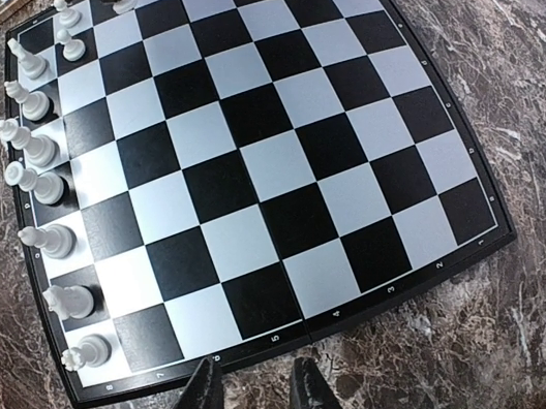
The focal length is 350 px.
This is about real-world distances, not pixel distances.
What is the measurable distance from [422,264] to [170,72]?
0.594 ft

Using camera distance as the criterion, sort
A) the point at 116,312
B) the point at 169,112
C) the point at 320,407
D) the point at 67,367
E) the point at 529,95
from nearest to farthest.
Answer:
the point at 320,407, the point at 67,367, the point at 116,312, the point at 169,112, the point at 529,95

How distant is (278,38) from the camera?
20.2 centimetres

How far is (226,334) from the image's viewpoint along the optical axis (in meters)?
0.17

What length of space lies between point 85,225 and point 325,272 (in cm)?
13.2

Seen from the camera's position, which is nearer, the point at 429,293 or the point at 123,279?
the point at 123,279

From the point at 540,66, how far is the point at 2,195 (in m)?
0.43

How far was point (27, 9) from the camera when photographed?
0.23 metres

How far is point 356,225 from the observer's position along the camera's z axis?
18.2 centimetres

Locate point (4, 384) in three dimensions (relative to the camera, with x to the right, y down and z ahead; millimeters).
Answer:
(-178, 124, 169)

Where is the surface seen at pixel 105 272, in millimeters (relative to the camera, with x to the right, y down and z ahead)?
(-89, 37, 172)

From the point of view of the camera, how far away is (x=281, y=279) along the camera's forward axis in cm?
17.6

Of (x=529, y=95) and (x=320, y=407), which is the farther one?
(x=529, y=95)

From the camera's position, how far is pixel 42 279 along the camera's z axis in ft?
0.56

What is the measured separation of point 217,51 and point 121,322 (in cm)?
16.5

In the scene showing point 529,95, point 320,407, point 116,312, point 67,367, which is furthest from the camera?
point 529,95

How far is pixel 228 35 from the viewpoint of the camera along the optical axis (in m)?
0.20

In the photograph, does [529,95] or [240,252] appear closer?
[240,252]

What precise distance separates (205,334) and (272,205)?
75 millimetres

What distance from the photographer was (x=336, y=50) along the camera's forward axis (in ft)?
0.66

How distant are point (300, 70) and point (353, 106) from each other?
0.04 m

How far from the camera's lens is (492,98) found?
21.9cm

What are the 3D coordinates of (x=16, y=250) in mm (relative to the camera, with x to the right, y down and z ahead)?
(-167, 31, 188)
